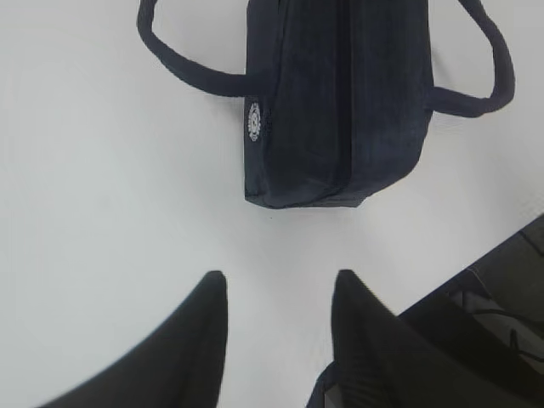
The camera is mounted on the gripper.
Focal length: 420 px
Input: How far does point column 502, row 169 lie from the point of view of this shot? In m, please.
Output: 0.48 m
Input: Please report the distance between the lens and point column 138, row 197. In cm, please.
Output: 45 cm
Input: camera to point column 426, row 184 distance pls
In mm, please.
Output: 470 mm
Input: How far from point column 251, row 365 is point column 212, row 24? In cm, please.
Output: 37 cm
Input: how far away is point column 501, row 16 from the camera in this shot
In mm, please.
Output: 496 mm
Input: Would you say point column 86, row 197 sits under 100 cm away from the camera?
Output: Yep
